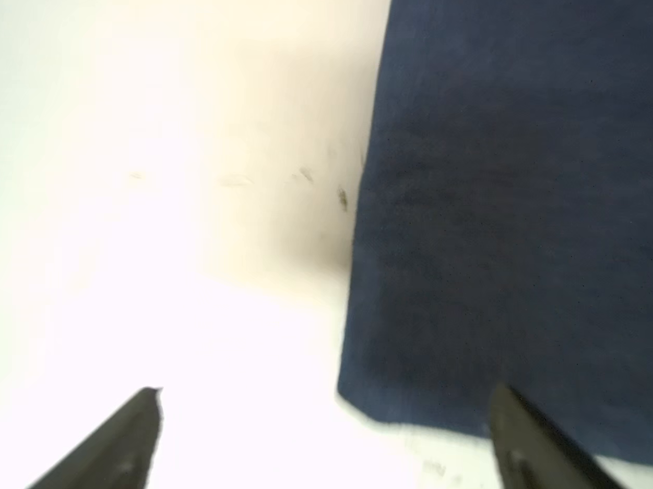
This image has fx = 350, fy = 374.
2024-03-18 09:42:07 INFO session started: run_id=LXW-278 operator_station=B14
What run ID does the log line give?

LXW-278

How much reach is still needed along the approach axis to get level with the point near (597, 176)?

About 59 millimetres

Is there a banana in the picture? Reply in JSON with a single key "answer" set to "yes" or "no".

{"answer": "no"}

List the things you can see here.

A dark blue cloth, a pale surface with small dark marks, and two dark gripper fingers.

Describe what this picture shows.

A piece of dark blue fabric lies on a bright, pale surface with a few small marks on it, and the dark tips of a gripper show at the bottom edge.

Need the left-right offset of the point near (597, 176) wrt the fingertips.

Right: 104 millimetres

